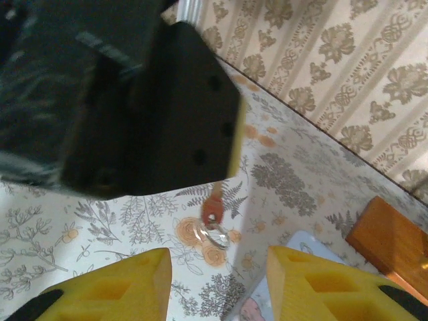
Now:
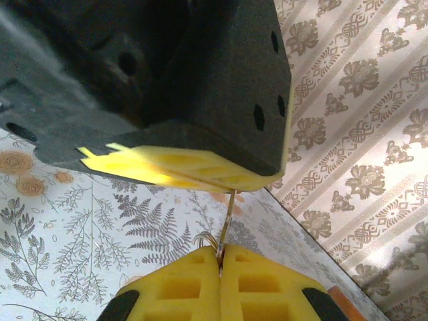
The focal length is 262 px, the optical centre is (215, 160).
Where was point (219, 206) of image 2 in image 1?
[250, 142]
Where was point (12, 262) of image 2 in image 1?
[90, 223]
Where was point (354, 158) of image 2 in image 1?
[390, 61]
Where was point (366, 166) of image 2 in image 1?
[405, 67]
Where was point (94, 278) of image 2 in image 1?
[152, 224]
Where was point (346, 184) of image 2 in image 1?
[384, 91]
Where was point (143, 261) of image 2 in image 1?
[188, 204]
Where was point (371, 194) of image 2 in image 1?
[413, 96]
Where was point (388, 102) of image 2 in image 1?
out of view
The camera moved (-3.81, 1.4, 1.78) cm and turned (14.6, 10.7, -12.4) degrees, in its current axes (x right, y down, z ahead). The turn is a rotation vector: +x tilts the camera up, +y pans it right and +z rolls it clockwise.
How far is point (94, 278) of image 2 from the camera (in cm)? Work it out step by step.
Match in image 1: (152, 224)
Lens distortion: small
Corrected for the turn = (152, 224) rotated by (-14.6, -10.7, 12.4) degrees = (65, 285)
Disparity in x = 65 − 94 = -29 px
Pixels from centre = 65 − 215 = -150 px
Depth = (focal length × move right − pixels from centre × move ahead) / disparity = (262 × (-3.81) − (-150) × 1.78) / (-29) = (-998.22 − (-267)) / (-29) = -731.22 / (-29) = 25.2 cm
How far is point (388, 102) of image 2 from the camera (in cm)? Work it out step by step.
Match in image 1: out of view, so can't triangulate
Estimated depth ≈ 46.3 cm
